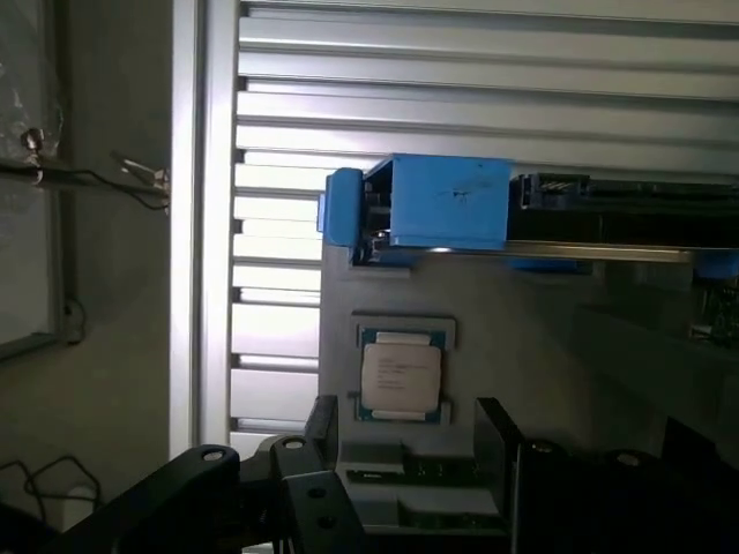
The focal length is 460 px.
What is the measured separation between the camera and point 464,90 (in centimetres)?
25.5

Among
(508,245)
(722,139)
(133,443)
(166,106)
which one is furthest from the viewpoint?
(133,443)

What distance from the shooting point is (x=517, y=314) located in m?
0.257

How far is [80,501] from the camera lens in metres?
1.156

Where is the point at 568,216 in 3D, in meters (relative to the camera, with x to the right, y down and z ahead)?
(0.047, -0.015, 0.105)

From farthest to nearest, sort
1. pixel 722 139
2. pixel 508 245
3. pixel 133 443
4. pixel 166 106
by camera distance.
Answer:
pixel 133 443 > pixel 166 106 > pixel 722 139 > pixel 508 245

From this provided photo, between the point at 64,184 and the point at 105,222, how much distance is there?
684 millimetres

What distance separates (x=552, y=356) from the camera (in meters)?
0.258

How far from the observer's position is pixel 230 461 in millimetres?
96

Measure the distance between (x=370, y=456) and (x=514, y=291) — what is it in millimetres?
123

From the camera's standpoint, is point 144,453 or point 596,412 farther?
point 144,453

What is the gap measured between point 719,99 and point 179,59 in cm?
30.3

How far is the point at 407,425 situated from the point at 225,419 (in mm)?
110

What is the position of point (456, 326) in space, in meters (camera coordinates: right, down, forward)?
(0.050, 0.025, 0.258)

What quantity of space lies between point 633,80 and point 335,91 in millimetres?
167

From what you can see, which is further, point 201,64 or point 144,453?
point 144,453

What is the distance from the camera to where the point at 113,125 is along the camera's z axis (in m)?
1.028

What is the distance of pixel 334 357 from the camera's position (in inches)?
10.29

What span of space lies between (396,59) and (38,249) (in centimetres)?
104.0

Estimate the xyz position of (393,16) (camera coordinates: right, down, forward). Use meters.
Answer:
(0.014, -0.148, 0.251)

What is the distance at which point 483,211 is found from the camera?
10.0cm

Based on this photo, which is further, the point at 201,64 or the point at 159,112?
the point at 159,112

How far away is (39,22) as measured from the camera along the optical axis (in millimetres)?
944
